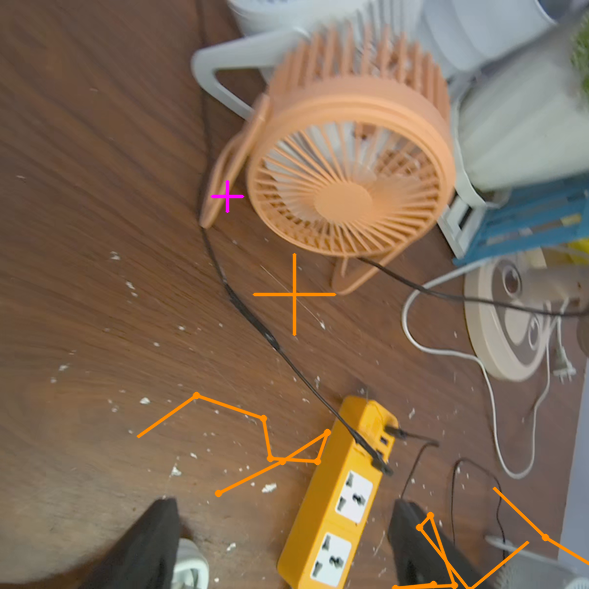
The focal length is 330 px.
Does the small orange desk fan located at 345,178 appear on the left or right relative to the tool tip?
right
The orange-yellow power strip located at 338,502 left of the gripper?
no
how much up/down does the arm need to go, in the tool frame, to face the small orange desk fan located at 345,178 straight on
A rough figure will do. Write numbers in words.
sixty-six millimetres up
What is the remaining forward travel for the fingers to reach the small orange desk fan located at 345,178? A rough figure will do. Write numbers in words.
one hundred fifty-eight millimetres
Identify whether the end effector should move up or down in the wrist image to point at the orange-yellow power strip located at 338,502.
down
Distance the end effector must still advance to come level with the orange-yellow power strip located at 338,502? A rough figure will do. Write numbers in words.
one hundred eighteen millimetres
